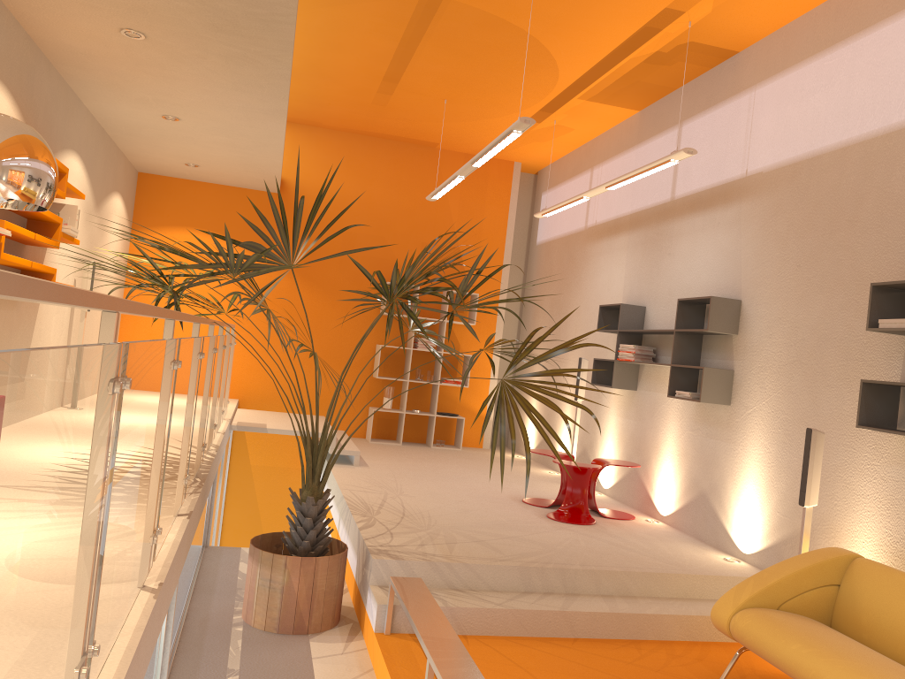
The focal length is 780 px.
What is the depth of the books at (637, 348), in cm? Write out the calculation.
Edges: (619, 347), (654, 349)
True span ≈ 31.2 cm
Span in pixels = √((654 - 619)² + (349 - 347)²) = 35 px
Depth = focal length × true span / span in pixels = 780 × 31.2 / 35 = 695.3 cm
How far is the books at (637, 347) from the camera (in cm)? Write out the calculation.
Edges: (619, 347), (656, 348)
True span ≈ 33.4 cm
Span in pixels = √((656 - 619)² + (348 - 347)²) = 37 px
Depth = focal length × true span / span in pixels = 780 × 33.4 / 37 = 704.1 cm
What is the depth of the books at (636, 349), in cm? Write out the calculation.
Edges: (619, 348), (653, 350)
True span ≈ 30.7 cm
Span in pixels = √((653 - 619)² + (350 - 348)²) = 34 px
Depth = focal length × true span / span in pixels = 780 × 30.7 / 34 = 704.3 cm
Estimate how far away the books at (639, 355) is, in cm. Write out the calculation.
Edges: (619, 353), (655, 356)
True span ≈ 33.0 cm
Span in pixels = √((655 - 619)² + (356 - 353)²) = 36 px
Depth = focal length × true span / span in pixels = 780 × 33.0 / 36 = 715.0 cm
